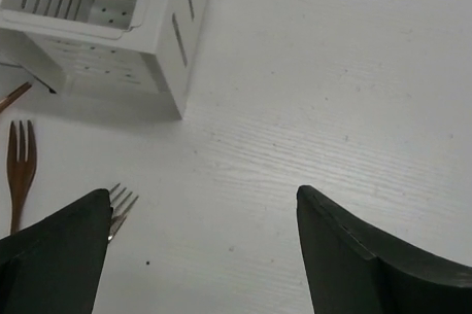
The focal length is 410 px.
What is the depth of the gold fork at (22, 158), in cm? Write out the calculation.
Physical span ≈ 7.4 cm
Edges: (22, 121), (22, 212)
Span in the image = 212 − 121 = 91 px
Depth = focal length × physical span ÷ span in the image = 410 × 7.4 ÷ 91 = 33.3 cm
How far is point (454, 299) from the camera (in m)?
0.049
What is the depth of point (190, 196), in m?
0.326
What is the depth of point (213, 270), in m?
0.315
